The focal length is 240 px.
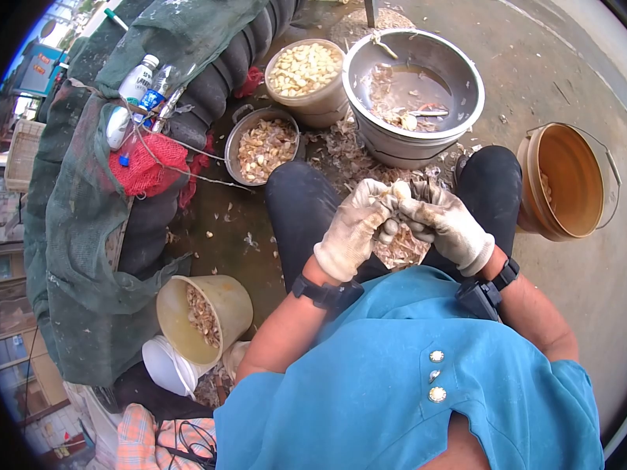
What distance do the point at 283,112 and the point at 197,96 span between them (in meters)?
0.302

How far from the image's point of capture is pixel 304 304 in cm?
30.6

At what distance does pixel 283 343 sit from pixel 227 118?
1030 millimetres

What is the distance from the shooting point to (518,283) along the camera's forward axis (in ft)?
0.719

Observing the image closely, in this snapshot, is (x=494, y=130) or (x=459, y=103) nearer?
(x=459, y=103)

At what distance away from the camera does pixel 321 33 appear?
0.853 metres

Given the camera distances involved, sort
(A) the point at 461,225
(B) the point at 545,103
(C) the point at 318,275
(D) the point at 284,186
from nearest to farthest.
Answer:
(A) the point at 461,225, (C) the point at 318,275, (D) the point at 284,186, (B) the point at 545,103

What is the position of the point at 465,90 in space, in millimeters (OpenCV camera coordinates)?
(346, -348, 405)

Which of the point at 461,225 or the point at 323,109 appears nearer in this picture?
the point at 461,225

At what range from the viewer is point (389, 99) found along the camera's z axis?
0.499 metres

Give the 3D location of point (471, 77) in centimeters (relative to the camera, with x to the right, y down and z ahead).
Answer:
(34.2, -36.1, 36.6)

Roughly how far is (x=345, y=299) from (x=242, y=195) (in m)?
0.717

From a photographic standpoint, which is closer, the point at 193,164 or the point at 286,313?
the point at 286,313

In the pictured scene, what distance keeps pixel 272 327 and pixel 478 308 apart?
10.79 inches

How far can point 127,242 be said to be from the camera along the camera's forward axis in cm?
50.7

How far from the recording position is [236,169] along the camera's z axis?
2.645 ft

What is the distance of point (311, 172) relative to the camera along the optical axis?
1.420 feet

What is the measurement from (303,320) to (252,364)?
10.2 cm

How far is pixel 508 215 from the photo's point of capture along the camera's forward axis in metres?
0.302

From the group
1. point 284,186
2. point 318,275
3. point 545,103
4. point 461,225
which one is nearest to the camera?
point 461,225

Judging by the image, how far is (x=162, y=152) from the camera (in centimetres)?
39.3

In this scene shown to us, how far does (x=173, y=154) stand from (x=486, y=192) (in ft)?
1.944

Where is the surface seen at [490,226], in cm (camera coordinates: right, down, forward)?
(29.0, -1.6, 31.9)
